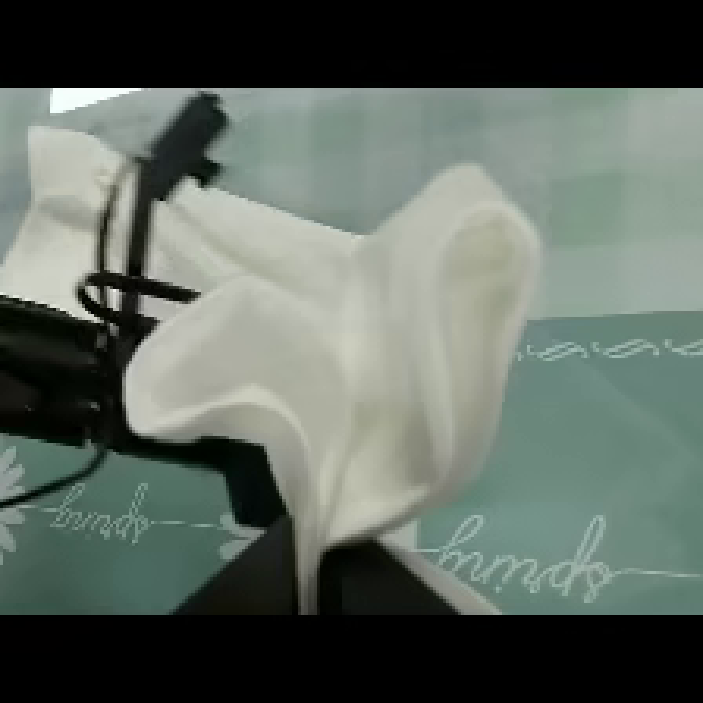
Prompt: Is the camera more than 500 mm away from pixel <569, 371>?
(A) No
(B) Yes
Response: A

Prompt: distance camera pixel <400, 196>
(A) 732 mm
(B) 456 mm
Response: B

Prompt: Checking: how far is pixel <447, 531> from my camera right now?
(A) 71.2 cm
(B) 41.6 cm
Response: B

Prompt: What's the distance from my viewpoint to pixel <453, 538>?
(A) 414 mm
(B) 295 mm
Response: A

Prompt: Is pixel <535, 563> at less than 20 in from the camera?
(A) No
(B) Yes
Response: B

